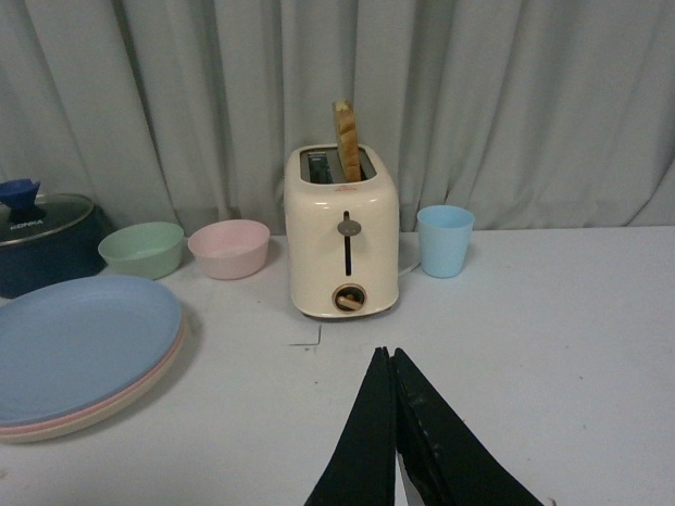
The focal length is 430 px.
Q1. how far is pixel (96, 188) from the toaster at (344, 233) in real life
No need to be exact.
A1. 44 cm.

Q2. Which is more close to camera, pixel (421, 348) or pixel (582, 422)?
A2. Pixel (582, 422).

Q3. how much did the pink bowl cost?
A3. Can't tell the pink bowl's price from a photo.

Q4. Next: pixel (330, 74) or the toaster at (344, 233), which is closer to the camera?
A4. The toaster at (344, 233).

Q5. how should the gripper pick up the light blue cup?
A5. Grip it gently around the sides and keep it upright, since it may be light and easy to tip or squash.

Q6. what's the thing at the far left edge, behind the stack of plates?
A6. It's a dark blue pot with a lid that has a blue knob.

